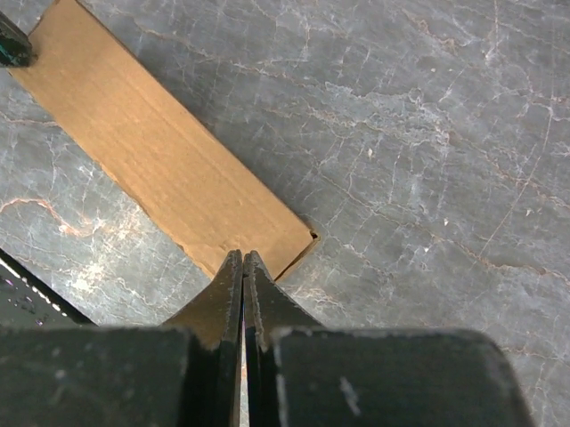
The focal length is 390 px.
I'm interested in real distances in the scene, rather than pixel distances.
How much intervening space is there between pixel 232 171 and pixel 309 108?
0.402ft

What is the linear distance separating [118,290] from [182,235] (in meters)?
0.133

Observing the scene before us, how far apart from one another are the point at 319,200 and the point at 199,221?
0.123m

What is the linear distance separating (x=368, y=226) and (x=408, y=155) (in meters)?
0.058

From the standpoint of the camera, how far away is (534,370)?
0.946ft

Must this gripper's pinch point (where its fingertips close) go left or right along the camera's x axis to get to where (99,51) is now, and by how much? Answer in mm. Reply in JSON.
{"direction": "left", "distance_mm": 76}

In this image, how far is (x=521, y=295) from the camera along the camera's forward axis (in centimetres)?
28.8

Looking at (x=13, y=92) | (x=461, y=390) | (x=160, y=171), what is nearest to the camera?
(x=461, y=390)

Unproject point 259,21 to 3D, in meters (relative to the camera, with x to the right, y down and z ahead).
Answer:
(-0.019, -0.141, 0.282)

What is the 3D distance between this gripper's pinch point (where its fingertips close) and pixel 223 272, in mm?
33

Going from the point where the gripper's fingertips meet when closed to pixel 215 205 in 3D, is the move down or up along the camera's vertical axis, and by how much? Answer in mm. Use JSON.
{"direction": "up", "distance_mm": 21}

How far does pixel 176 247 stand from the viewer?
0.279 metres

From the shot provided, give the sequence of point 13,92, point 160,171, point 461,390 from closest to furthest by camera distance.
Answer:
point 461,390
point 160,171
point 13,92

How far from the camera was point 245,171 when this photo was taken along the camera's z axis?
0.184m

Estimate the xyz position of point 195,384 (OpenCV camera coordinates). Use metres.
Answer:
(-0.009, 0.018, 0.039)

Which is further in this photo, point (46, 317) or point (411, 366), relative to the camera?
point (46, 317)

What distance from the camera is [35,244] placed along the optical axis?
0.902 feet

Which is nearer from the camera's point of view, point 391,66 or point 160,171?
point 160,171

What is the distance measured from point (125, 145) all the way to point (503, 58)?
10.52 inches

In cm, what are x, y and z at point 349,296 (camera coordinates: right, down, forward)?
(4.6, 6.0, 28.4)

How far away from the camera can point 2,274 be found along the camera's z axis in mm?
274

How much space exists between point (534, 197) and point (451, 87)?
0.097 meters

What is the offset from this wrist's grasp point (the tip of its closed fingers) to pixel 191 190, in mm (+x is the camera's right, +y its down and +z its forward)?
(-28, -28, 32)

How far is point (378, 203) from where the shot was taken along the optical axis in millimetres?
285

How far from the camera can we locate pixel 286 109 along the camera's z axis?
282mm

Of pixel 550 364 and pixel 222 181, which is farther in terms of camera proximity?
pixel 550 364

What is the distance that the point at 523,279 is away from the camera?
0.946 ft
